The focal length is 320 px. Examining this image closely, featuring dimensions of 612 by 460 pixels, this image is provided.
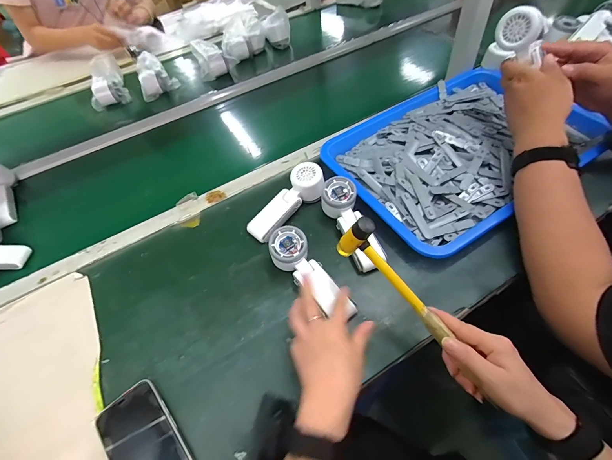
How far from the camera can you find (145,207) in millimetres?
835

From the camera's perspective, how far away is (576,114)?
1.935ft

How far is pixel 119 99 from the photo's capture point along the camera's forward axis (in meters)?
0.886

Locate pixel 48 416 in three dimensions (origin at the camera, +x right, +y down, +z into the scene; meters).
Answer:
(-0.341, 0.248, 0.418)

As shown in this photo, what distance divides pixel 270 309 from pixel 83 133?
57.74 inches

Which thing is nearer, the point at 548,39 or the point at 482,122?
the point at 482,122

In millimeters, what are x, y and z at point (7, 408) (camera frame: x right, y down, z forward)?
(-406, 243, 430)

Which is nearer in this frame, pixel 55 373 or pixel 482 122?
pixel 55 373

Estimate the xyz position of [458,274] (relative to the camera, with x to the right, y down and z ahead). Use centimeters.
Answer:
(22.7, 6.6, 46.6)

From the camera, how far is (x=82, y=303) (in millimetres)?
512

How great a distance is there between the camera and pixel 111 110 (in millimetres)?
905

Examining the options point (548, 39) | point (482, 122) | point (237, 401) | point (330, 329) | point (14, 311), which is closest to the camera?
point (330, 329)

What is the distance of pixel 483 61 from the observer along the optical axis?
773 millimetres

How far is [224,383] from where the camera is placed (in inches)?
16.53

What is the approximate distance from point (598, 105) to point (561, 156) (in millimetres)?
187

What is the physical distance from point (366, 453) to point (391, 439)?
4.8 cm

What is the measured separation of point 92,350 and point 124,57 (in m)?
1.039

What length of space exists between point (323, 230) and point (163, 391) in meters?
0.335

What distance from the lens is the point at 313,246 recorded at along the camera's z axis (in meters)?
0.545

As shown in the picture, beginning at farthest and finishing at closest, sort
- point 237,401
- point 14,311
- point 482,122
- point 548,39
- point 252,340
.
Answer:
point 548,39, point 482,122, point 14,311, point 252,340, point 237,401

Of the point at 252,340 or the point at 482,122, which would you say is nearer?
the point at 252,340

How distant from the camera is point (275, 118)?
68.47 inches

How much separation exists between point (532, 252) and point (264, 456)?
1.379 ft
